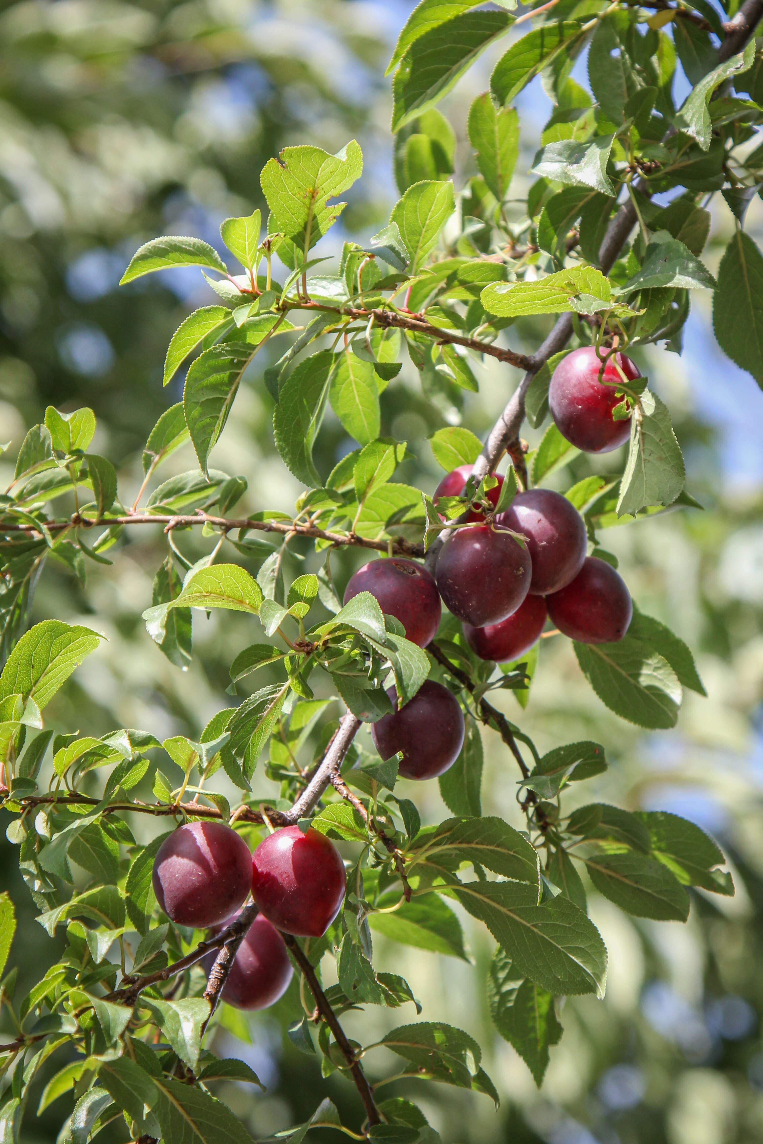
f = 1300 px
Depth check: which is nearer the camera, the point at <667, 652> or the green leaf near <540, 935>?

green leaf near <540, 935>

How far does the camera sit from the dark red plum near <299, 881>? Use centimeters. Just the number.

46.4

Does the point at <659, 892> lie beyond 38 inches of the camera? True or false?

false

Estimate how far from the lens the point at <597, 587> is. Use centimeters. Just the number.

53.2

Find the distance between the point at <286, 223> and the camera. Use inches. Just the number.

18.2

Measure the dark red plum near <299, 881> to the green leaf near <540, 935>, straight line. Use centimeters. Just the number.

8.9

